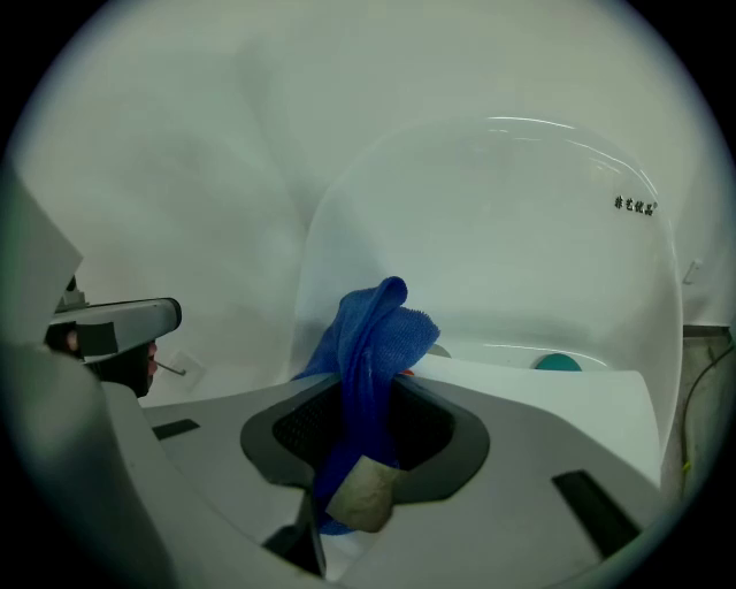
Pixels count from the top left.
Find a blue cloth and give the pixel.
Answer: (374, 335)
